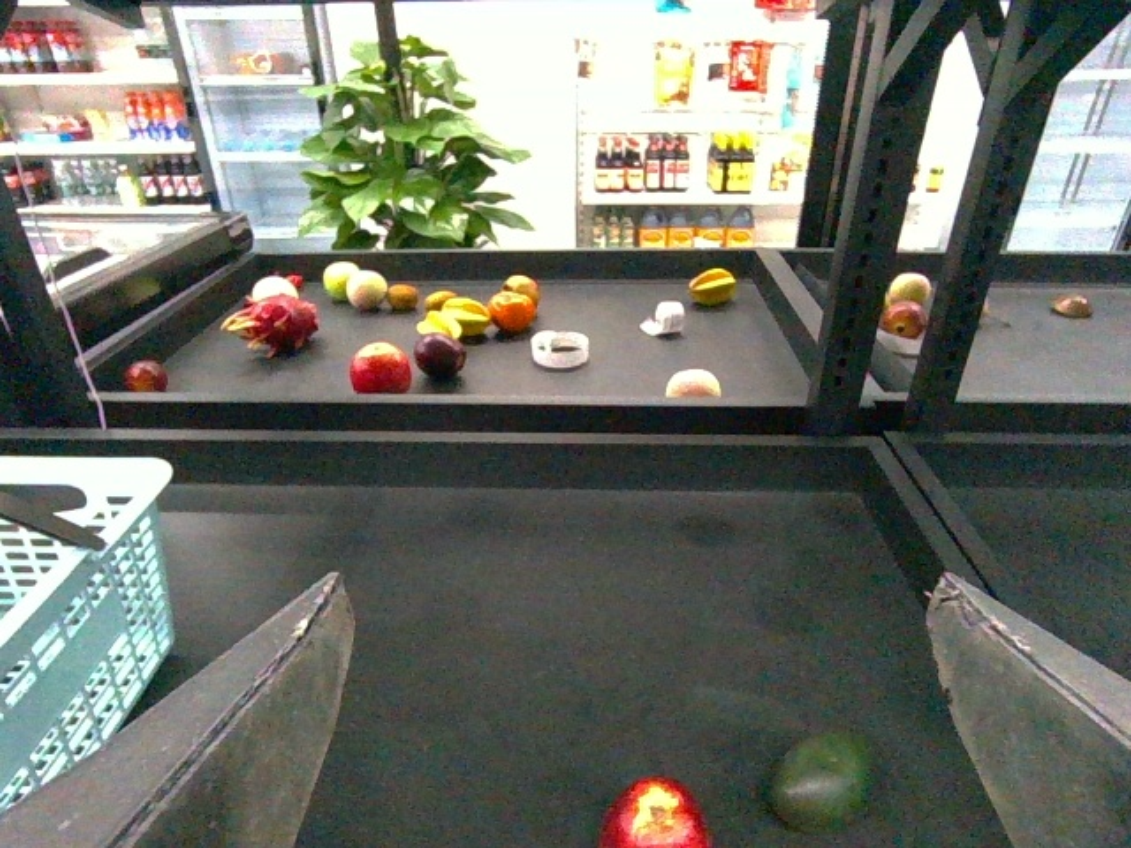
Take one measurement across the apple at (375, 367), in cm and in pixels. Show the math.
Real span ≈ 8.8 cm
Opposite edges: (350, 367), (410, 367)
Span in pixels = 410 - 350 = 60 px
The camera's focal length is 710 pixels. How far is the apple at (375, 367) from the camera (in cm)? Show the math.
Depth = focal length * real span / span in pixels = 710 * 8.8 / 60 = 104.1 cm
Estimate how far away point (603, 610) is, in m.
0.709
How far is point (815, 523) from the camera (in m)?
0.824
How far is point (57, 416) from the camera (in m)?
0.916
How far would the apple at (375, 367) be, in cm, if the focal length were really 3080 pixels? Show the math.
Depth = focal length * real span / span in pixels = 3080 * 8.8 / 60 = 451.7 cm
